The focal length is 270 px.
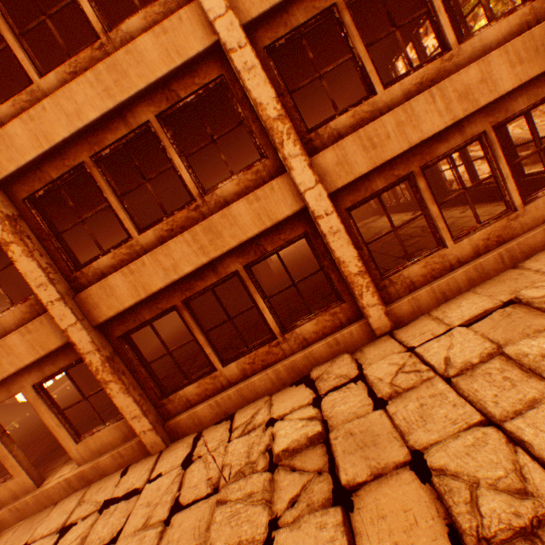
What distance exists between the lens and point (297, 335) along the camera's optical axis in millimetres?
5352

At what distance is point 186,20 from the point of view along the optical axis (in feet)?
14.3

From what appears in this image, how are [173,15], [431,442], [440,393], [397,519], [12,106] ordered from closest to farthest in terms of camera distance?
[397,519] < [431,442] < [440,393] < [173,15] < [12,106]

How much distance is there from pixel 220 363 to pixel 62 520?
3.92 meters

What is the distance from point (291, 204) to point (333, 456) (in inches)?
149

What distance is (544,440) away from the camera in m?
2.34

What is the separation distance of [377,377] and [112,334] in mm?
4879

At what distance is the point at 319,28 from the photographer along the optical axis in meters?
6.05

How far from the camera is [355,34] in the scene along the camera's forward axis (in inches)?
178

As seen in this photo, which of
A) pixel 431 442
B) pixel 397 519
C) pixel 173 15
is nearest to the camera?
pixel 397 519

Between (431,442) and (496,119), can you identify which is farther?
(496,119)

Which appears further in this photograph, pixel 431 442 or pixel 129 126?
pixel 129 126

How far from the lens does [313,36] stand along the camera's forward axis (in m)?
6.20

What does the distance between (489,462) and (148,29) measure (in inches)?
283

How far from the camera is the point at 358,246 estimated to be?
16.7 ft

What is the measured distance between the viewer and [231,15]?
429cm

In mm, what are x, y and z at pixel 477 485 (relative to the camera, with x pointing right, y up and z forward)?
(1691, -1761, 2250)

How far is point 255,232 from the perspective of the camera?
16.1ft

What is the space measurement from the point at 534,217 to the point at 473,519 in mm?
5265

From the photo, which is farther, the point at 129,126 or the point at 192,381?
the point at 192,381

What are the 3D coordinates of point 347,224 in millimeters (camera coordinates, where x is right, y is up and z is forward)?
(1370, 885, 5012)

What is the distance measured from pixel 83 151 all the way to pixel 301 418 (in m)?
5.80

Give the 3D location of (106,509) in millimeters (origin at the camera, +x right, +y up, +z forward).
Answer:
(-2816, -4032, 4633)
